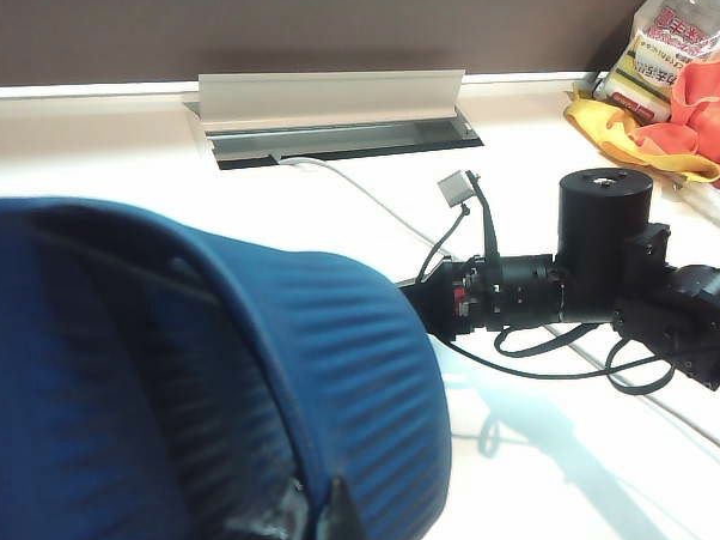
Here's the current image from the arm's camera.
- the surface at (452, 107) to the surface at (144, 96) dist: 421 mm
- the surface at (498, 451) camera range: 476 mm
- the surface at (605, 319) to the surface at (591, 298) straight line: 22 mm
